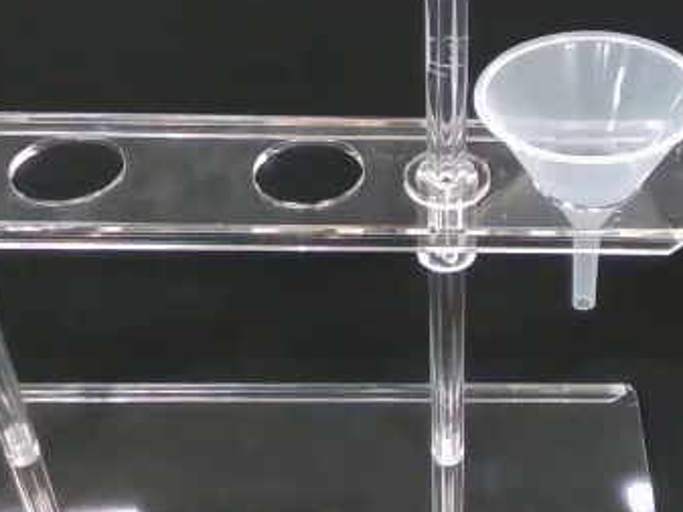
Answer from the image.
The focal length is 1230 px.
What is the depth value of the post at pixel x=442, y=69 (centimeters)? 46.0 cm
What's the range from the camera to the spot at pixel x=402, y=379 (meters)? 0.670 m
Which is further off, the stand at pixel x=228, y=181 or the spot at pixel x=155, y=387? the spot at pixel x=155, y=387
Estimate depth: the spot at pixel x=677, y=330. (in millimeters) 684 mm
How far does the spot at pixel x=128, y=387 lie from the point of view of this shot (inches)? 26.6 in
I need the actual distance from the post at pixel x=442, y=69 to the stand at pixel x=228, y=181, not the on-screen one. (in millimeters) 101 mm
